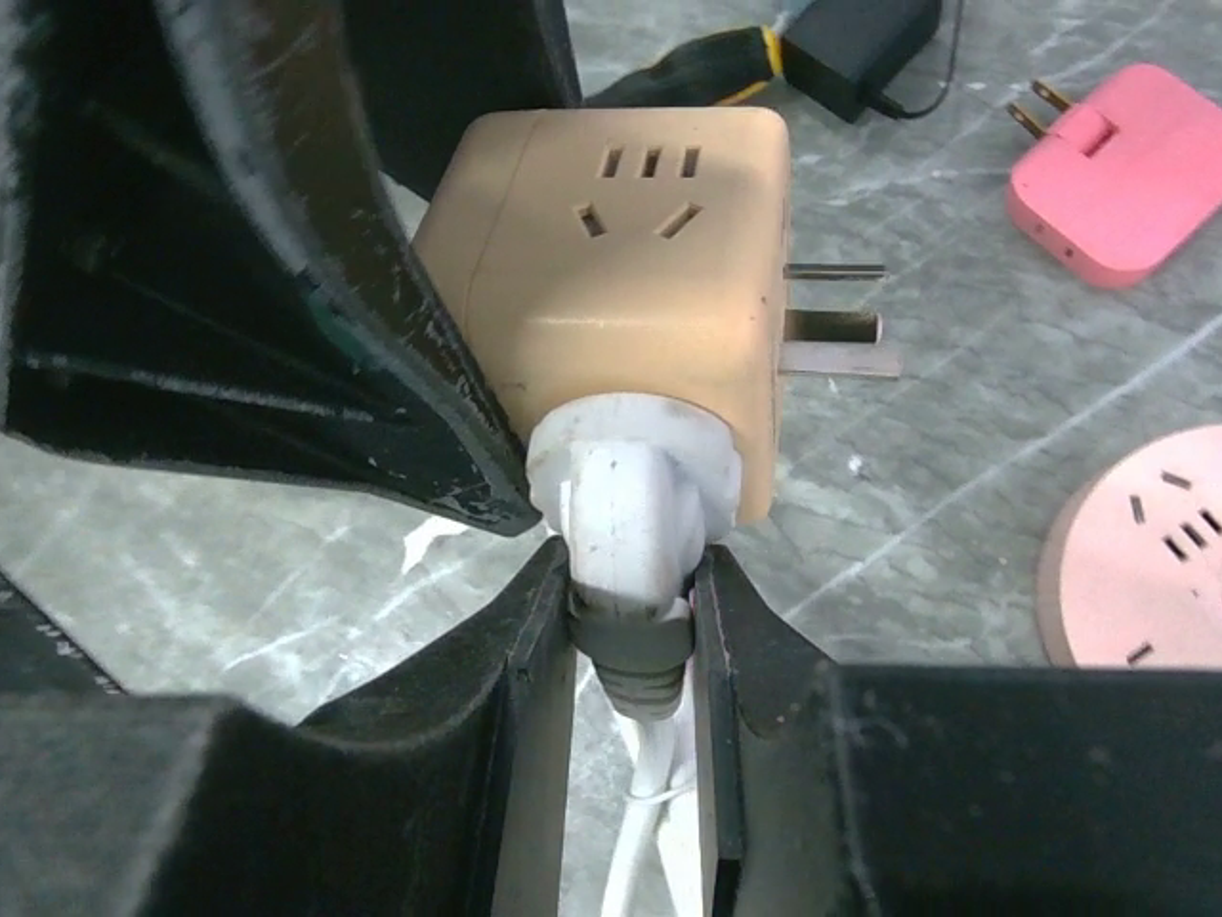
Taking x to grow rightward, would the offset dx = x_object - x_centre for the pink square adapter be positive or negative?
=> positive
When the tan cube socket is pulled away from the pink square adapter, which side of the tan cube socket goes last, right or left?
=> right
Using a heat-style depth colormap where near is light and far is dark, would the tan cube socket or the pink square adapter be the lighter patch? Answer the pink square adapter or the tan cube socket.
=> the tan cube socket
